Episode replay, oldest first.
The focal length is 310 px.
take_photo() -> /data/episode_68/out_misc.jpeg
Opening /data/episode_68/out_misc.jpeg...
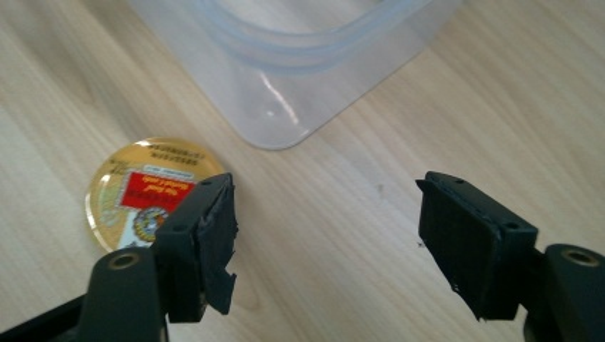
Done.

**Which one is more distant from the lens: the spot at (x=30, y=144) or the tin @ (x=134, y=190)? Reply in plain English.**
The spot at (x=30, y=144) is further.

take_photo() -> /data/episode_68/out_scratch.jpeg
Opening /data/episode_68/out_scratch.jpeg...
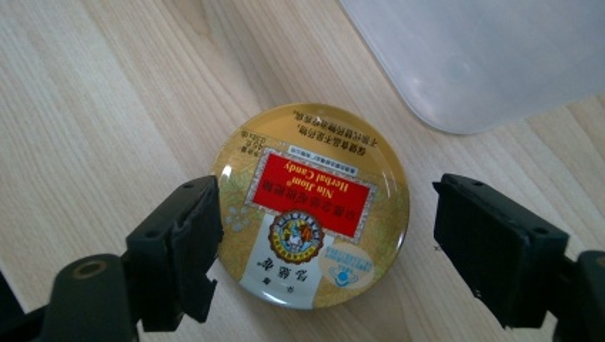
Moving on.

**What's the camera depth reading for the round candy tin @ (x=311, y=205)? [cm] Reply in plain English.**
I'd say 10 centimeters.

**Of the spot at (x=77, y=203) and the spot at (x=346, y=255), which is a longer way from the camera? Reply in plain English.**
That's the spot at (x=77, y=203).

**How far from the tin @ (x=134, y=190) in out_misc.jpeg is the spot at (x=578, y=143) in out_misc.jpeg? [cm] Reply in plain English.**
Around 30 centimeters, point to point.

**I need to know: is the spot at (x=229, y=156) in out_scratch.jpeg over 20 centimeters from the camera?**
No

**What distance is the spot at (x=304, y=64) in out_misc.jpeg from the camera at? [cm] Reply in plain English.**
22 centimeters from the camera.

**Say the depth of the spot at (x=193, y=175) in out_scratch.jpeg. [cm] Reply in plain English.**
The spot at (x=193, y=175) in out_scratch.jpeg sits about 13 centimeters away.

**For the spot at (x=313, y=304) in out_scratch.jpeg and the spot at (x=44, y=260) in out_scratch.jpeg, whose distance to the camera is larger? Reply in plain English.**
The spot at (x=44, y=260) in out_scratch.jpeg, I'd say.

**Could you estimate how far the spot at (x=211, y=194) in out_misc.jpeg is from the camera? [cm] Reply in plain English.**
9 centimeters from the camera.

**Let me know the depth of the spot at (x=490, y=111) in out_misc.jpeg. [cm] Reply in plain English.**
That's 23 centimeters.

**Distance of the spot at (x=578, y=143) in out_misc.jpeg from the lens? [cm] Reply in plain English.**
That's 23 centimeters.

